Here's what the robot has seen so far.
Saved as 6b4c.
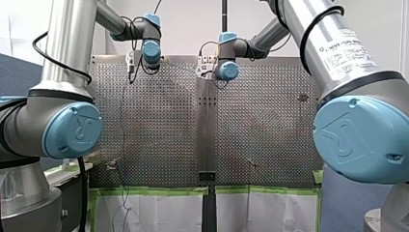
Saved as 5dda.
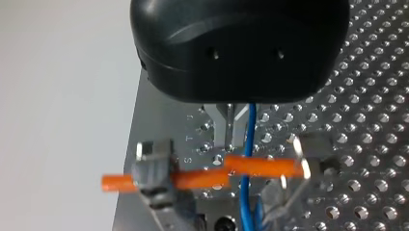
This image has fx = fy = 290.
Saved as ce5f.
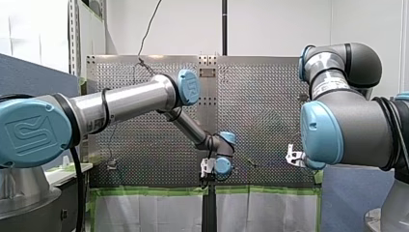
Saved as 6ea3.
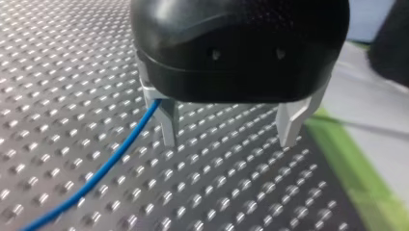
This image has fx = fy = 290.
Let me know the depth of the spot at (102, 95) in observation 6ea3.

0.262m.

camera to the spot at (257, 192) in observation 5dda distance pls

0.214m.

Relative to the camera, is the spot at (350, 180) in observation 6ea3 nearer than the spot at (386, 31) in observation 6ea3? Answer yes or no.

Yes.

